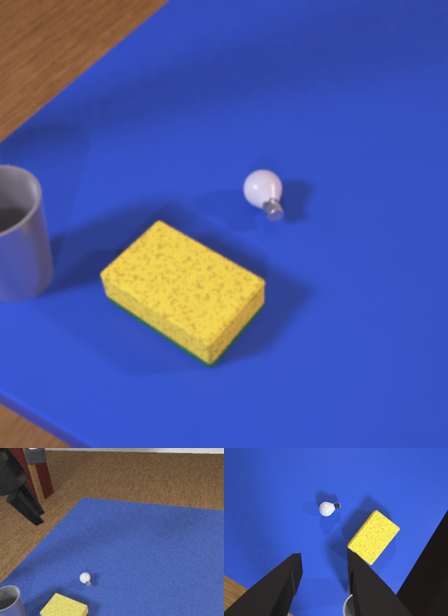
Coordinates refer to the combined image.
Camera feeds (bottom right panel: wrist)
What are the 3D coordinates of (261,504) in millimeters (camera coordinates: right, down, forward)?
(-175, -65, 371)

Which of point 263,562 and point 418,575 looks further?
point 418,575

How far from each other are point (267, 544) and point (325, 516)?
154 mm

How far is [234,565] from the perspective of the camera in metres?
0.38

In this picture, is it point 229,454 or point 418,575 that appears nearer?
point 229,454

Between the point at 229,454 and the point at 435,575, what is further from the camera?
the point at 435,575

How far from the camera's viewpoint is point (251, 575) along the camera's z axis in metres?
0.38

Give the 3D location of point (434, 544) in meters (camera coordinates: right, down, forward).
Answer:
(0.511, 0.064, 0.821)

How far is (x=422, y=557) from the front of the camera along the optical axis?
2.797 feet

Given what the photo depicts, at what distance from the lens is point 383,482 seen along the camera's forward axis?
363 mm

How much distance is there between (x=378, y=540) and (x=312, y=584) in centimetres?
18.4

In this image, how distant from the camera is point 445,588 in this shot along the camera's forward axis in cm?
60.5

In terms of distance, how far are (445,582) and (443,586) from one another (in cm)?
1.8

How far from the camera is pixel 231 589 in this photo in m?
1.14

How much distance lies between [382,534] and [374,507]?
69 millimetres

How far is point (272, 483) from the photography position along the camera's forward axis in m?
0.37

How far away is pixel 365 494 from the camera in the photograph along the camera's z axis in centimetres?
36.4

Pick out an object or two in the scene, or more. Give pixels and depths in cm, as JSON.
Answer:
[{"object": "bulb", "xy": [328, 508], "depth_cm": 33.7}, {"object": "sponge", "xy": [373, 537], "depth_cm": 33.4}]
